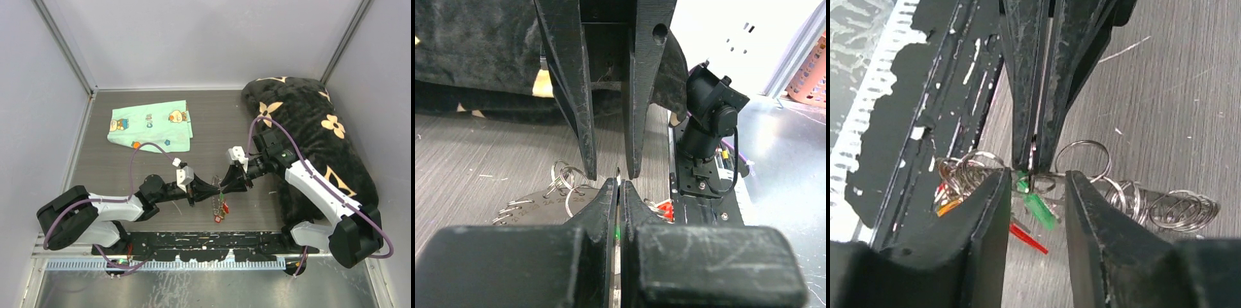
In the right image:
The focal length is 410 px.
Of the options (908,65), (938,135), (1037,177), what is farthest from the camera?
(908,65)

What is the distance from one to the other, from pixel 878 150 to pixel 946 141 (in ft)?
0.206

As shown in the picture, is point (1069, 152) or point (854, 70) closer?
point (1069, 152)

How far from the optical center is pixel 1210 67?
1.131ft

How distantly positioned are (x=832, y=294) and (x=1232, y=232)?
1.045 feet

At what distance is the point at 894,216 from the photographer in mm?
342

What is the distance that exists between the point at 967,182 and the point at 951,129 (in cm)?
19.4

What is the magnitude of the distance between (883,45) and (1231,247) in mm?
414

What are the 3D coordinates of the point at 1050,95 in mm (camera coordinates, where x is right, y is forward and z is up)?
(5, 139, 20)

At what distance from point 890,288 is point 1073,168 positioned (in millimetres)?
293

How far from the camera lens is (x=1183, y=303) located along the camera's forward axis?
0.036 meters

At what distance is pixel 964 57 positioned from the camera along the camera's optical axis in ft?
1.248

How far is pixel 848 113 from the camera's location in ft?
1.236

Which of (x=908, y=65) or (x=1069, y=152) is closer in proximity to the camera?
(x=1069, y=152)

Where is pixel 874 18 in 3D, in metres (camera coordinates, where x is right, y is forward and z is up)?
(-0.164, 0.408, 0.139)

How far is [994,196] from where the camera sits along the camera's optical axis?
0.116 metres

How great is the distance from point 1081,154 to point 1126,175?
4.0 centimetres

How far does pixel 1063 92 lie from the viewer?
5.48 inches

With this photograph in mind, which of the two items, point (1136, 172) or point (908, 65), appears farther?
point (908, 65)

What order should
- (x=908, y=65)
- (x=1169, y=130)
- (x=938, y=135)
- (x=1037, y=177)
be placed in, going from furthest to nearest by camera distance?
1. (x=908, y=65)
2. (x=938, y=135)
3. (x=1169, y=130)
4. (x=1037, y=177)

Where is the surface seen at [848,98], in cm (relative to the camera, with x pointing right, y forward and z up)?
(-17.6, 38.2, 5.3)

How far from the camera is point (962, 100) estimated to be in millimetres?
367

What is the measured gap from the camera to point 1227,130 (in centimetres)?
32.6
